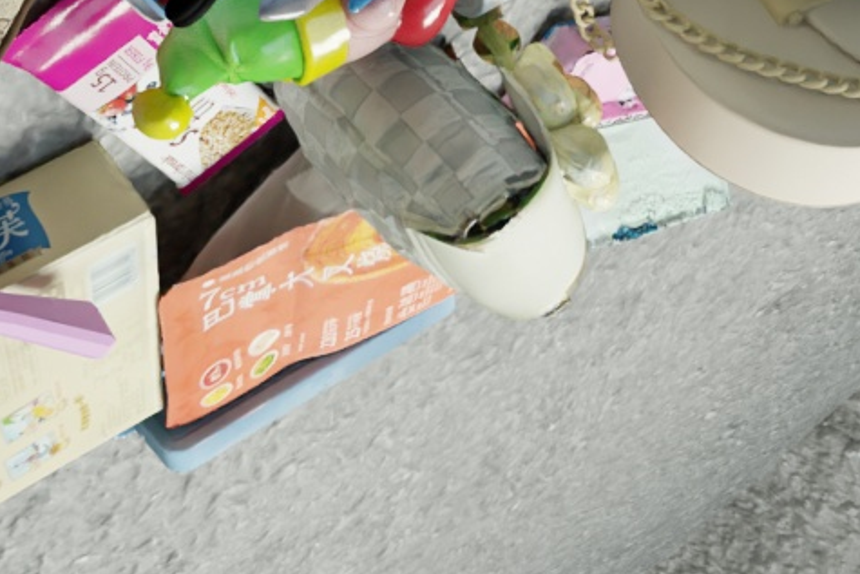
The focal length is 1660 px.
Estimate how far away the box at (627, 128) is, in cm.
107.3
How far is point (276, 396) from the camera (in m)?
0.982
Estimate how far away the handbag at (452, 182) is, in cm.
78.6
